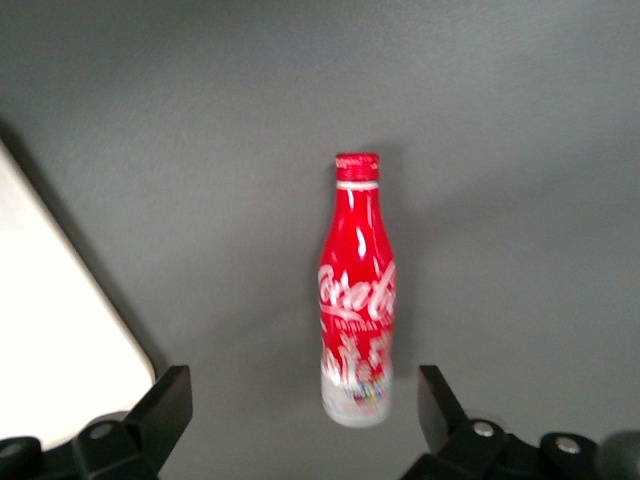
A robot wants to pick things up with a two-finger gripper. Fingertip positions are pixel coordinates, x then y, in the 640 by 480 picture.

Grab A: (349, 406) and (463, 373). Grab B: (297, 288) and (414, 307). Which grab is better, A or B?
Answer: B

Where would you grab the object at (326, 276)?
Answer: [[305, 288], [407, 290]]

